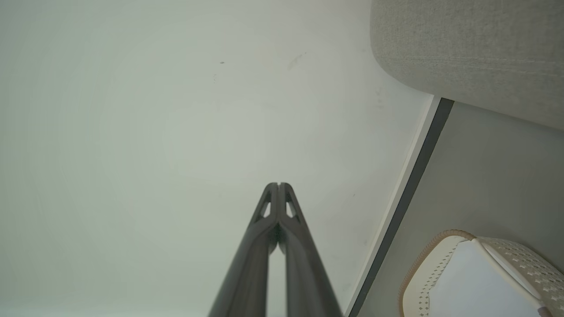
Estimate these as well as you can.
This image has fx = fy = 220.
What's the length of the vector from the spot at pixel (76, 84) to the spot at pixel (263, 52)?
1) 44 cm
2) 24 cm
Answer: 1
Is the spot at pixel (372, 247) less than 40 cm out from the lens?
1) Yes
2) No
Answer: 2
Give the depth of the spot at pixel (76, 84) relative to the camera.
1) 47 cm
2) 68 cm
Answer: 1
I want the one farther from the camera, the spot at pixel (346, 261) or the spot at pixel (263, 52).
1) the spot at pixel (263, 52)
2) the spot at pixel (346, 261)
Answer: 2
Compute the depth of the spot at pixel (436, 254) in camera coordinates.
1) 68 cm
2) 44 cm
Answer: 2
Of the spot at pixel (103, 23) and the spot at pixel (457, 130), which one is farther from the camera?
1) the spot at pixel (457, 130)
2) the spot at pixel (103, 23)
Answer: 1
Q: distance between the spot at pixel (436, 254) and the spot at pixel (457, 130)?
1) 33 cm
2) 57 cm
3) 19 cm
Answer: 1
